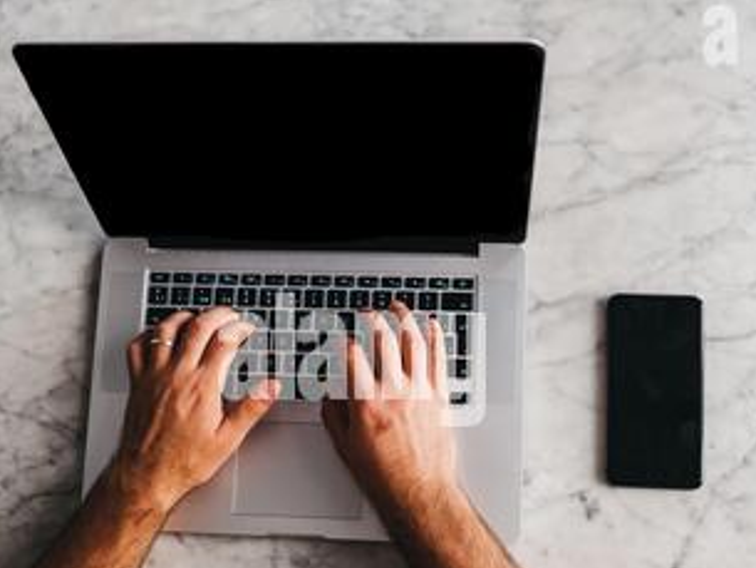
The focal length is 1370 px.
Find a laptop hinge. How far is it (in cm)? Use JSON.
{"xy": [328, 244], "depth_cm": 111.1}
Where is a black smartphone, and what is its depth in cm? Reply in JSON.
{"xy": [655, 390], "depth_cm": 109.0}
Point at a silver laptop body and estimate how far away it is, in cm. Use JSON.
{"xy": [293, 430], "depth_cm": 109.8}
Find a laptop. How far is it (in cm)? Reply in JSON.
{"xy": [308, 236], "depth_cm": 110.4}
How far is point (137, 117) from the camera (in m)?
0.985
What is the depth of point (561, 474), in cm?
109.5
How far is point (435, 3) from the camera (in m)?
1.175
